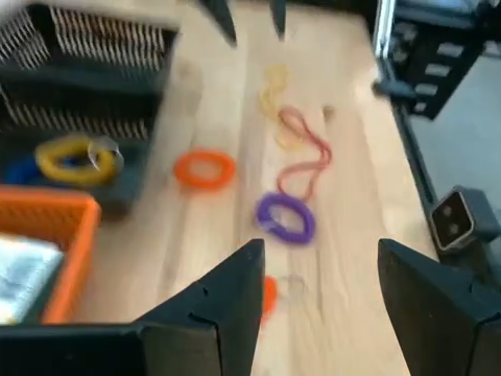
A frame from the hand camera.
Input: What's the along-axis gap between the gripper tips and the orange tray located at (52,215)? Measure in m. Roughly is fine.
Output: 0.10m in the pointing direction.
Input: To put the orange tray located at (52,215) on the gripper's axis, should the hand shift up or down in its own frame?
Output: It's down in the gripper's frame.
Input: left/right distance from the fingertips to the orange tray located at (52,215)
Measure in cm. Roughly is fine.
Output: My estimate is 16cm left.
